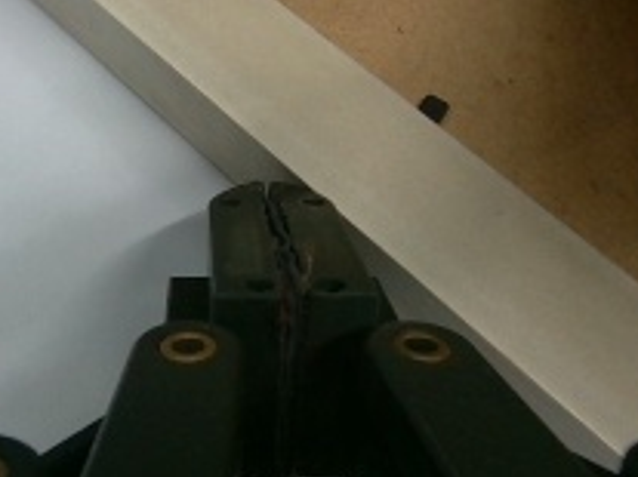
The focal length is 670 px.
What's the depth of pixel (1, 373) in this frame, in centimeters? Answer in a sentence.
Pixel (1, 373) has a depth from the camera of 11.0 centimeters.
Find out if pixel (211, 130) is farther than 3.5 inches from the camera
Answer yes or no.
Yes.
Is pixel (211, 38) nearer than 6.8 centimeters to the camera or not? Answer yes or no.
No.
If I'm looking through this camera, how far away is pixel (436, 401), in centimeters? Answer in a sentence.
In this image, the depth of pixel (436, 401) is roughly 6.7 centimeters.
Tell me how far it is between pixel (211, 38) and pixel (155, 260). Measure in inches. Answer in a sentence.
The segment joining pixel (211, 38) and pixel (155, 260) has a length of 1.7 inches.
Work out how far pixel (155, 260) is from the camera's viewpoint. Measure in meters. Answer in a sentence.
Pixel (155, 260) has a depth from the camera of 0.126 meters.
